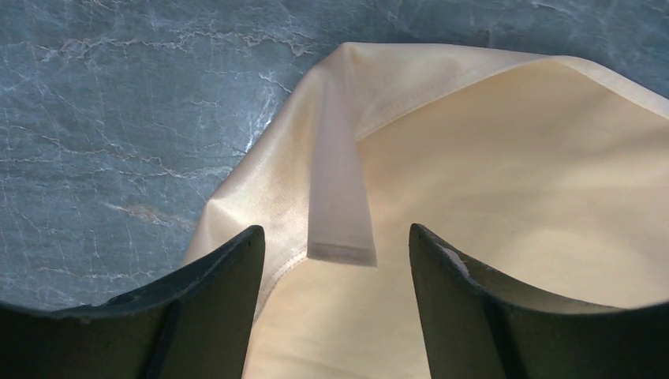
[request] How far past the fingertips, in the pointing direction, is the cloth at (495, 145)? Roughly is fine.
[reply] Approx. 59mm
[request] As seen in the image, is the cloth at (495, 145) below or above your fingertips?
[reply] Above
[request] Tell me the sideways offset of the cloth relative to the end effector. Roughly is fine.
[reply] 89mm to the right
